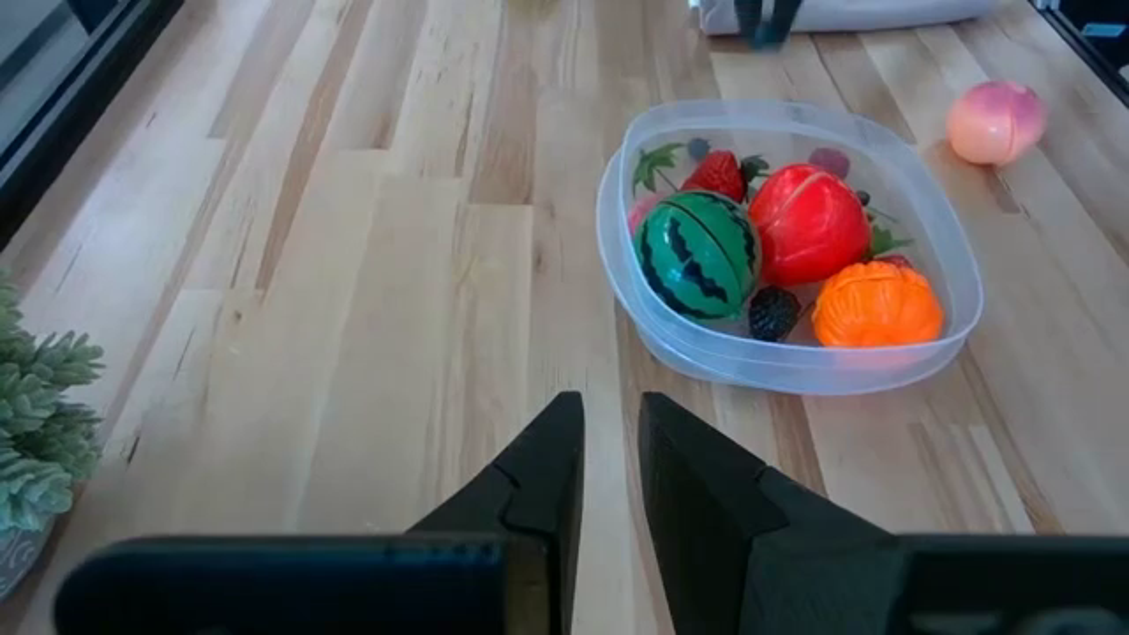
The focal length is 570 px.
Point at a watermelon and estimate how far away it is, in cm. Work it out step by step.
Pixel: (695, 253)
Edges: (696, 191), (696, 321)
Apparent size = 321 - 191 = 130 px
Real size ≈ 5.7 cm
Distance = focal length · real size / apparent size = 570 · 5.7 / 130 = 25.0 cm
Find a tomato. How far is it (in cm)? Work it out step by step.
Pixel: (810, 223)
Edges: (797, 164), (823, 280)
Apparent size = √((823 - 797)² + (280 - 164)²) = 119 px
Real size ≈ 5.5 cm
Distance = focal length · real size / apparent size = 570 · 5.5 / 119 = 26.3 cm
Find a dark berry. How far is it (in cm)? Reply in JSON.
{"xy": [773, 313], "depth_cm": 26.6}
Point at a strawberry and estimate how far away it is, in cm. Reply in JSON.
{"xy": [717, 173], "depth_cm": 29.4}
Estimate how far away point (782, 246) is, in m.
0.258
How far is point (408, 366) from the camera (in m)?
0.270
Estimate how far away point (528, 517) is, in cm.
6.1
